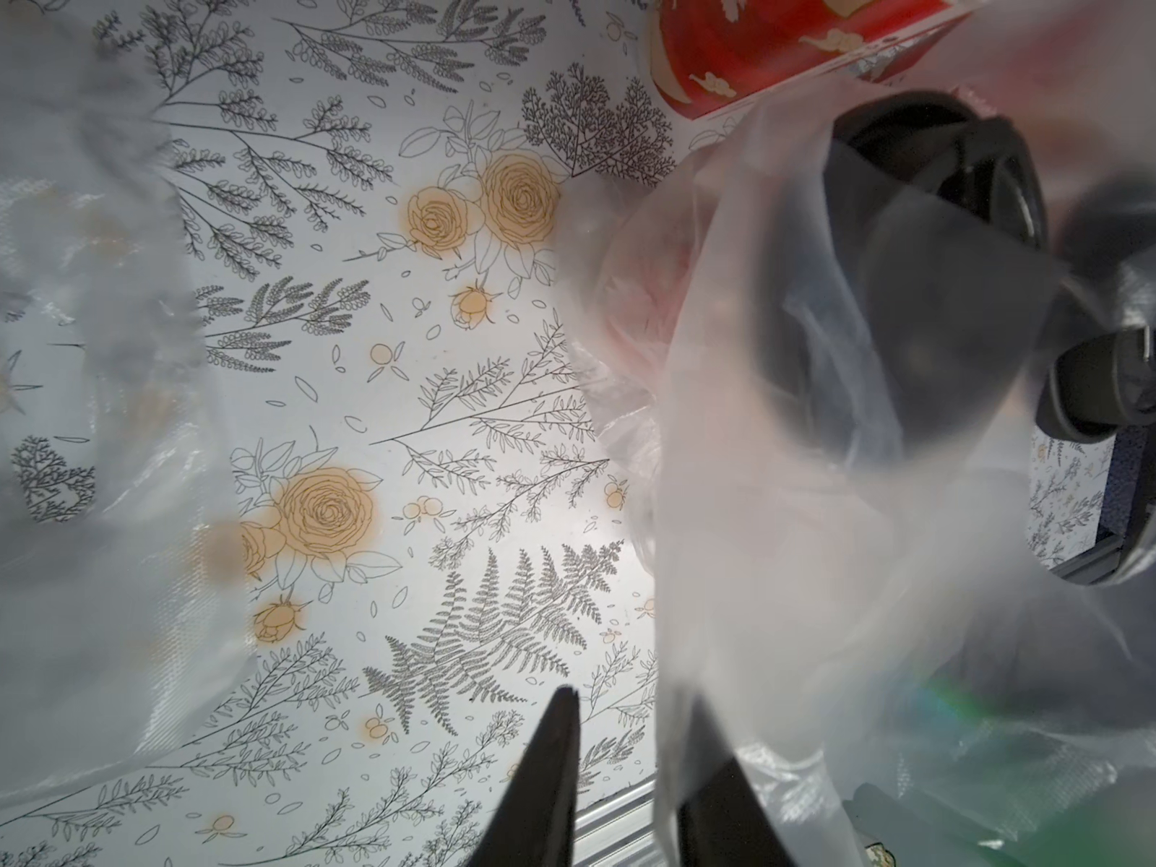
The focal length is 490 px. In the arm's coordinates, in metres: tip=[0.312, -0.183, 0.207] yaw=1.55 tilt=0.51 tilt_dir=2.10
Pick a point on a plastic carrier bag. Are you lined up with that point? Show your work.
Plastic carrier bag: pixel (85, 639)
Where the gripper would land: (467, 462)
Offset right in the picture: about -0.163 m
Offset up in the picture: about -0.057 m
Picture right, in the arm's axes = (cos(yaw), sin(yaw)) = (cos(1.55), sin(1.55)) = (0.021, 1.000)
Picture up, in the arm's axes = (-sin(yaw), cos(yaw)) = (-1.000, 0.021)
Move = offset right * picture right + offset up * picture up = -0.163 * (0.021, 1.000) + (-0.057) * (-1.000, 0.021) = (0.054, -0.164) m
New position = tip + move = (0.312, -0.183) + (0.054, -0.164) = (0.366, -0.347) m
Length of the move = sqrt(0.054^2 + (-0.164)^2) = 0.173 m
Lined up (within 0.02 m)? 0.173 >= 0.02, so no
